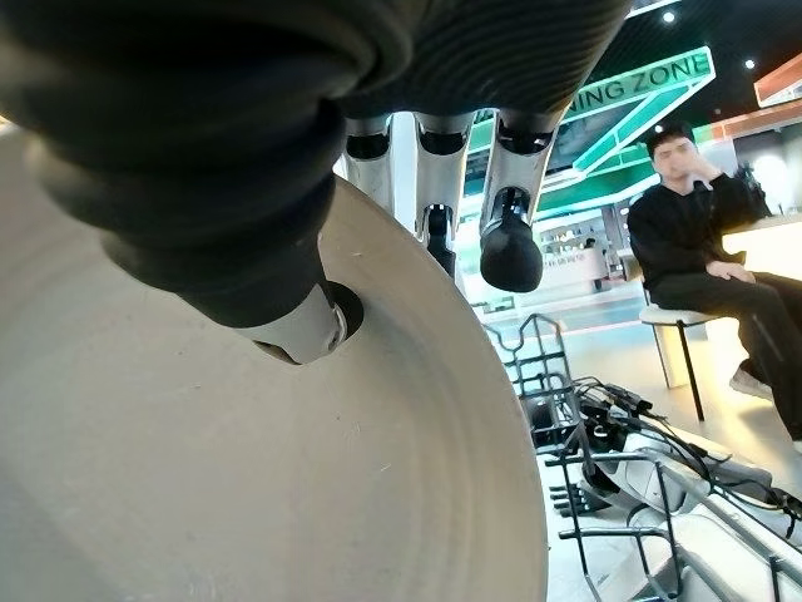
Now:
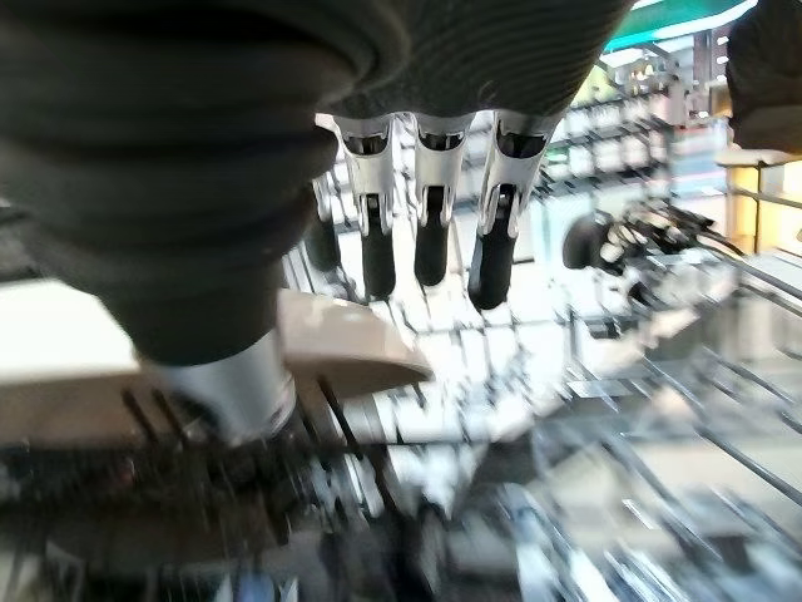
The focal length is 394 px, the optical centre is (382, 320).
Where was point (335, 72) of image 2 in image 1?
on the gripper
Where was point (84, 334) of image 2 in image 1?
out of view
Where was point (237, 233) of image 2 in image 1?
on the gripper
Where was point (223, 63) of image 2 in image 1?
on the gripper
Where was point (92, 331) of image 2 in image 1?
out of view
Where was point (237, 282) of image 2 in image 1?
on the gripper
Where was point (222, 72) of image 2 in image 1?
on the gripper
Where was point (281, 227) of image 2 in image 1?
on the gripper
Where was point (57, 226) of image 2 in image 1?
on the gripper
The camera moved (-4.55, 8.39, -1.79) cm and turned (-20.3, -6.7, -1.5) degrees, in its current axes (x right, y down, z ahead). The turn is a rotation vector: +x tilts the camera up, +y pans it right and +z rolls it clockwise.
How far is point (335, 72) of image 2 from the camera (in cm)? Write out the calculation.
Match in image 1: it moves with the camera, so can't triangulate
Estimated depth ≈ 5.2 cm
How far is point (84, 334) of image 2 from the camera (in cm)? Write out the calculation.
Match in image 1: out of view, so can't triangulate
Estimated depth ≈ 13.1 cm
